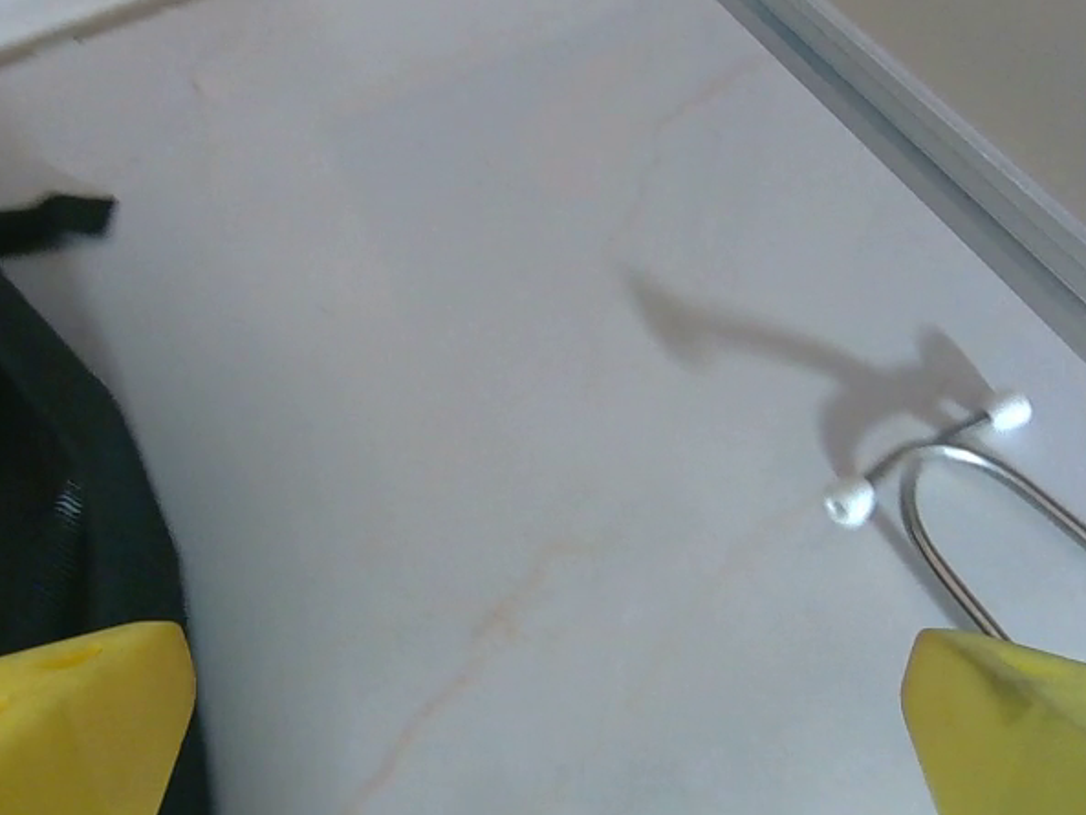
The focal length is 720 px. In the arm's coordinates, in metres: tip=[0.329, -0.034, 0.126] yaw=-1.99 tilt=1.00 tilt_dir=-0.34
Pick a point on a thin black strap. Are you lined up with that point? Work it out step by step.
Thin black strap: pixel (19, 231)
Spot straight below the gripper: (593, 744)
Gap right in the image ≈ -0.241 m
Gap up in the image ≈ 0.198 m
Image right, in the arm's axes = (cos(yaw), sin(yaw)) = (cos(-1.99), sin(-1.99)) = (-0.407, -0.913)
Image up, in the arm's axes = (-sin(yaw), cos(yaw)) = (0.913, -0.407)
Move = gap right * image right + gap up * image up = -0.241 * (-0.407, -0.913) + 0.198 * (0.913, -0.407) = (0.279, 0.139) m
Target = tip + move = (0.329, -0.034) + (0.279, 0.139) = (0.608, 0.105) m
Length of the move = sqrt(0.279^2 + 0.139^2) = 0.312 m
Lined up (within 0.02 m)? 0.312 >= 0.02, so no
